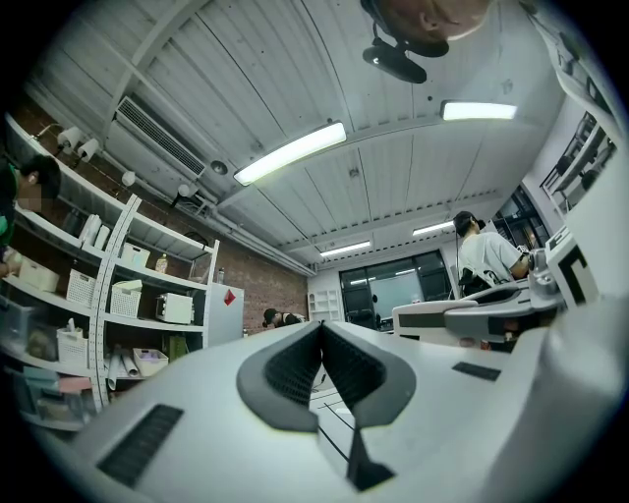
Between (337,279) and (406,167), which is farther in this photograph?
(337,279)

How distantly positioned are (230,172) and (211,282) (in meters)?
1.40

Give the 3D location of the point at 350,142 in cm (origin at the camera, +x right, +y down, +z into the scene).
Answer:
(32.7, -106.0, 126.5)

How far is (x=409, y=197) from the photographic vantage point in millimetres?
2382

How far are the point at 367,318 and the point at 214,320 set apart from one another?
2333 mm

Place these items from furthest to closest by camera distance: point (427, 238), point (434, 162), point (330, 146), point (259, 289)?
point (427, 238) → point (259, 289) → point (434, 162) → point (330, 146)

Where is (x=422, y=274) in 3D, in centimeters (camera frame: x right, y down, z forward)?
(313.6, 74.4, 387.9)

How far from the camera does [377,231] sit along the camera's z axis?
3.39m

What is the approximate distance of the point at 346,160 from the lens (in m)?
1.72

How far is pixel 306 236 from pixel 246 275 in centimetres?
152.8

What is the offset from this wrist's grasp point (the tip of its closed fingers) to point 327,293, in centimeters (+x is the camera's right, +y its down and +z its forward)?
(30.7, 125.9, 424.7)

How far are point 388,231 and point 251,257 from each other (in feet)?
10.48

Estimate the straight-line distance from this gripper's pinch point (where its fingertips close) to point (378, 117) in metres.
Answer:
1.94

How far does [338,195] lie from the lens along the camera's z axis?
2.30 metres

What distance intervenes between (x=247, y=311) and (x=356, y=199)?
2748 mm

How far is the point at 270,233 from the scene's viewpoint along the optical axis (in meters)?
3.10

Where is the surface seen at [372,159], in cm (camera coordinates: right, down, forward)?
(73.2, -118.9, 171.1)

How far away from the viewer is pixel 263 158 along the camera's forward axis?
1220mm

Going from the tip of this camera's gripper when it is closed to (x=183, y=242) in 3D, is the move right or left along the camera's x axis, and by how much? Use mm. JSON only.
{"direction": "left", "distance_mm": 1368}

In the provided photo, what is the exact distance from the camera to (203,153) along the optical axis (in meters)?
1.33

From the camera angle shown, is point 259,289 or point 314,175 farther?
point 259,289

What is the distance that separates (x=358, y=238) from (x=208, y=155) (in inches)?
132.43

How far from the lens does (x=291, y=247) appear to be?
3.52m

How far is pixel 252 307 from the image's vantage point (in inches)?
99.93

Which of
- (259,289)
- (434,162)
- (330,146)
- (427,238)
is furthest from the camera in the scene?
(427,238)

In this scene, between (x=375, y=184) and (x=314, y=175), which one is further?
(x=375, y=184)

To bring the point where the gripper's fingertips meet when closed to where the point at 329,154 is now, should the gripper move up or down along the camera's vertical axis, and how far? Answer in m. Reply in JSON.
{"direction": "up", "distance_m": 1.038}
